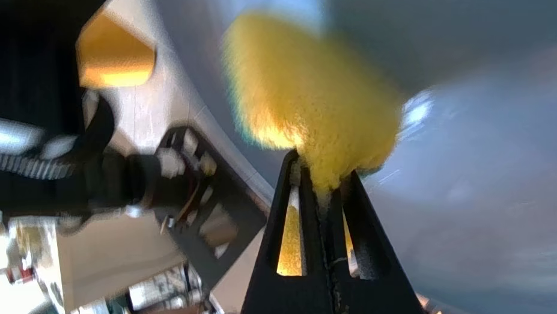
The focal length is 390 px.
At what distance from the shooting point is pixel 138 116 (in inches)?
93.24

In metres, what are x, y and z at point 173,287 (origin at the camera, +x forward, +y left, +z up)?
(2.154, 0.601, -0.744)

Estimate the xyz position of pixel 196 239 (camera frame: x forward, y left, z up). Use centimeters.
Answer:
(53.6, 11.5, -11.6)

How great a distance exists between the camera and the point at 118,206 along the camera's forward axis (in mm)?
460

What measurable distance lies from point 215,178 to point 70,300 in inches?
48.48

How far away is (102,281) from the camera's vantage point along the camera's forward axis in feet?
4.878

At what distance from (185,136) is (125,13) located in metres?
0.191

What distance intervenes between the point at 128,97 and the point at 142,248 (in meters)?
1.136

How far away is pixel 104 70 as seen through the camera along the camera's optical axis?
1.932 metres

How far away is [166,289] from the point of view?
2.111 meters

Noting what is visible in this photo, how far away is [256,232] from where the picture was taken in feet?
1.552

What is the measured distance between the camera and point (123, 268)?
1.541 m

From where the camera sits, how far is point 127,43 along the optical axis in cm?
199.7

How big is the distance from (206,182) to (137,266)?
4.079 ft

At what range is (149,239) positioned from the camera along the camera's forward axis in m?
1.687

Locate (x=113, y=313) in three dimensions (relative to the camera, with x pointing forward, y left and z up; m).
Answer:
(1.869, 0.824, -0.778)

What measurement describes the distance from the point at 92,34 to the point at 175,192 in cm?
167.1
